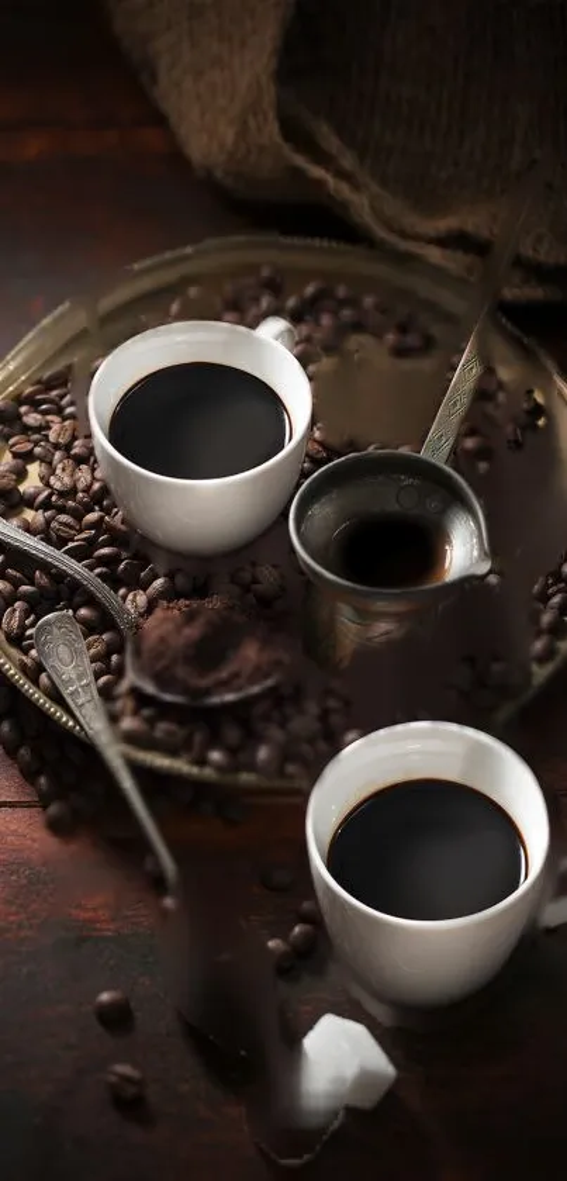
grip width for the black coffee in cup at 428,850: 0.055 metres
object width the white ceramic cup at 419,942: 0.065 metres
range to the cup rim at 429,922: 0.636 metres
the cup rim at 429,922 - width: 0.062 metres
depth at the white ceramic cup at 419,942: 0.641 metres
